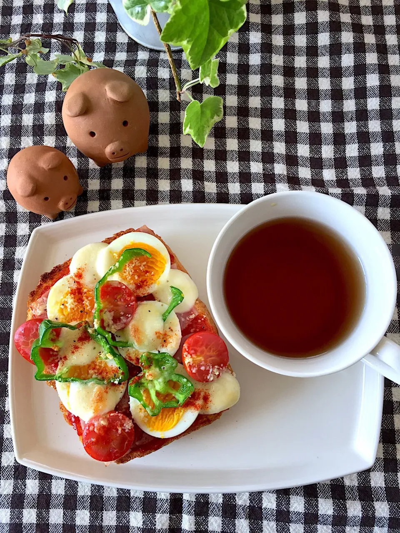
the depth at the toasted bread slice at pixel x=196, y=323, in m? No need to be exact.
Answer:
From where the picture was taken, the toasted bread slice at pixel x=196, y=323 is about 0.40m away.
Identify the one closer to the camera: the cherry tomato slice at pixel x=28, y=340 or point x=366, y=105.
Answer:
Of point x=366, y=105 and the cherry tomato slice at pixel x=28, y=340, the one nearer the lens is the cherry tomato slice at pixel x=28, y=340.
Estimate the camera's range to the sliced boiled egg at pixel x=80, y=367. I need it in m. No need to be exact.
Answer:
The sliced boiled egg at pixel x=80, y=367 lies at roughly 0.39m from the camera.
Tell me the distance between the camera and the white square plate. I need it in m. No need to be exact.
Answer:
In camera coordinates, the white square plate has a depth of 0.41m.
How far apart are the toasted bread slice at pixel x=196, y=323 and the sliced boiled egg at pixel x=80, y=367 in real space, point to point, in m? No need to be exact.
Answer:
A straight line from the toasted bread slice at pixel x=196, y=323 to the sliced boiled egg at pixel x=80, y=367 would be 0.07m long.
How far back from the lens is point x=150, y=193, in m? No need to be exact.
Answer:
From the lens, point x=150, y=193 is about 0.45m away.
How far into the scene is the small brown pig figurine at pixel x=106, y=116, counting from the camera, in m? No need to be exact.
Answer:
The camera sees the small brown pig figurine at pixel x=106, y=116 at a depth of 0.40m.
